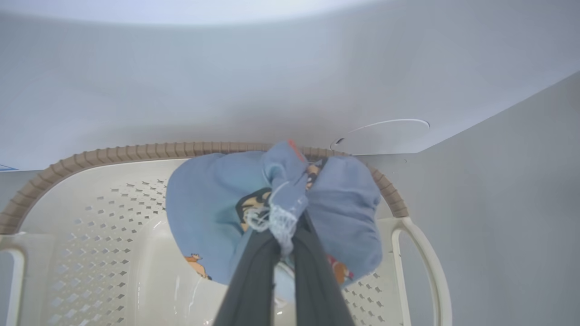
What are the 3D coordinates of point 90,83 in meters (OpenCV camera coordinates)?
(-0.105, -0.040, 0.114)

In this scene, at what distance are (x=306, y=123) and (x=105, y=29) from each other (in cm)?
14.4

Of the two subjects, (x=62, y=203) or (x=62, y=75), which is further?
(x=62, y=203)

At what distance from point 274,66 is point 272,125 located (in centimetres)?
7.4

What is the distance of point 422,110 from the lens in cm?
20.1

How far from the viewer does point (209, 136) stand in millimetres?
198

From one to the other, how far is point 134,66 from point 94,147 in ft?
0.419

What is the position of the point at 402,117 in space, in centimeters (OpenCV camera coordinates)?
(10.7, -3.9, 20.9)

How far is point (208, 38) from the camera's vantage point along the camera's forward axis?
99 mm

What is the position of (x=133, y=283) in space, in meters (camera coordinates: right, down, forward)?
(-0.179, 0.145, 0.250)

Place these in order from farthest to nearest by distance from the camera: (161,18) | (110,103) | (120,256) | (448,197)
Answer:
1. (448,197)
2. (120,256)
3. (110,103)
4. (161,18)

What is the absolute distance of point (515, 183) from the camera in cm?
37.6

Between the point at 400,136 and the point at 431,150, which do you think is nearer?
the point at 400,136

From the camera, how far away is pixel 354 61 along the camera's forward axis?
126mm

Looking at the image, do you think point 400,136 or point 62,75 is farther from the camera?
point 400,136

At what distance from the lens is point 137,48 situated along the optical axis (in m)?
0.098

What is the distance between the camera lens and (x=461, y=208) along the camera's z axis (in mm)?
341

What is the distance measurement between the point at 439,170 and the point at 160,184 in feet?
1.279

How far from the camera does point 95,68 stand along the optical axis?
10.4 centimetres

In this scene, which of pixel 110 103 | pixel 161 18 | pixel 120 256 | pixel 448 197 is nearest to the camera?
pixel 161 18

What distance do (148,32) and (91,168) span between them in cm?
11.6

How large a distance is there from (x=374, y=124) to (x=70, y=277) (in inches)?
12.33

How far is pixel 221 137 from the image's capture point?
0.206 metres
